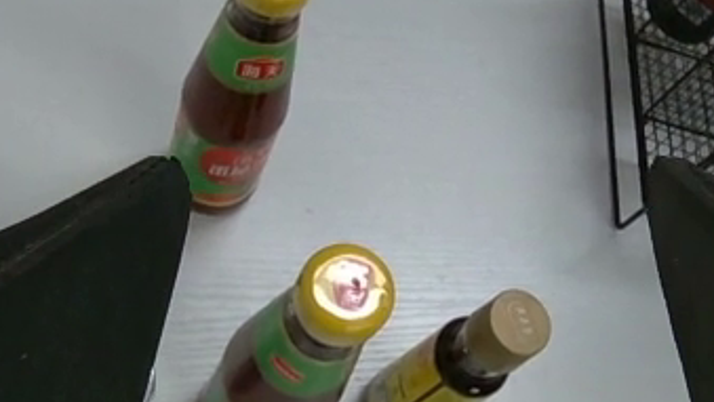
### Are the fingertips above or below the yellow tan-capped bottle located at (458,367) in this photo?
above

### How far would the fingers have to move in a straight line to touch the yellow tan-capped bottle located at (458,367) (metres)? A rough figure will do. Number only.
0.23

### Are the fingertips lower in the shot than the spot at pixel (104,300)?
no

